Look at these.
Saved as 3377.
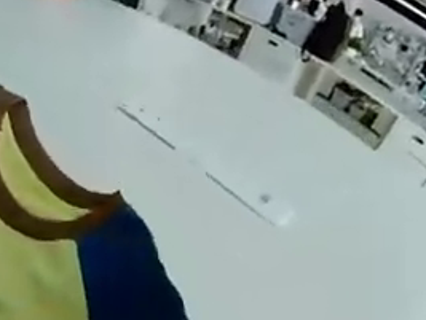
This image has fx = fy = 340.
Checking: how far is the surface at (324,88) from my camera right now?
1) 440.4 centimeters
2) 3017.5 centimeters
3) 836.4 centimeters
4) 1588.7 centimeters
1
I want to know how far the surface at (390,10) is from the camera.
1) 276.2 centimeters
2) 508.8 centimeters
2
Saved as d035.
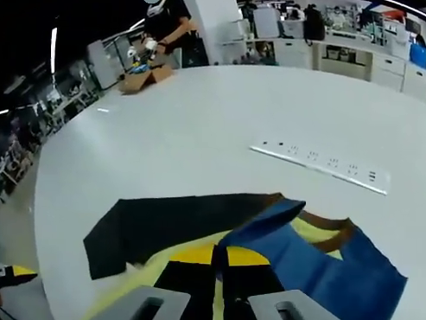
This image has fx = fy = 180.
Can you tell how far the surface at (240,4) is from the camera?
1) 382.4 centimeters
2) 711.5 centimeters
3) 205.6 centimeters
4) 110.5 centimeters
1
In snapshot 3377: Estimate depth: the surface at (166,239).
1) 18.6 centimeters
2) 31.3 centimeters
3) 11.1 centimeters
2
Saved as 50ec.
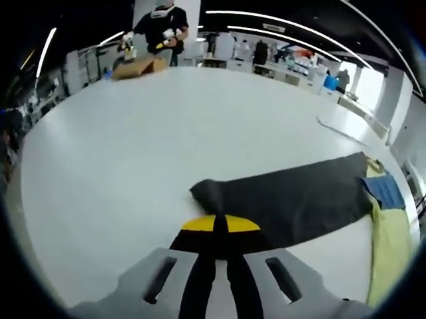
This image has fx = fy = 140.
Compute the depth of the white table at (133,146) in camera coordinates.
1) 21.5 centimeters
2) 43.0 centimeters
1
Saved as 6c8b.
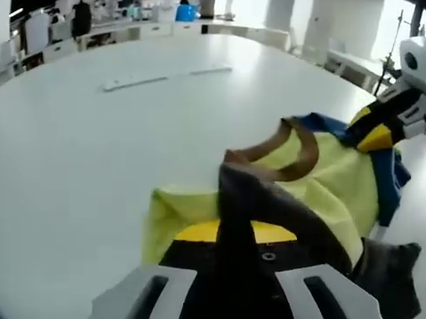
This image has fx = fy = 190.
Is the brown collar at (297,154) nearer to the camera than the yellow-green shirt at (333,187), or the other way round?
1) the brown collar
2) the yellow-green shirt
2
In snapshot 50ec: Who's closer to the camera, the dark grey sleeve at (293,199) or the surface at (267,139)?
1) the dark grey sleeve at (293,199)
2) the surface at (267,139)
1
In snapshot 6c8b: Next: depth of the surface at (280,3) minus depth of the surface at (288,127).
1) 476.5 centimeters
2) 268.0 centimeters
2
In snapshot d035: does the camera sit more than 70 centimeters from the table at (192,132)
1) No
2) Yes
1
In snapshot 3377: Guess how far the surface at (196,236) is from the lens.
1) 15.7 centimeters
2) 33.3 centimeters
2
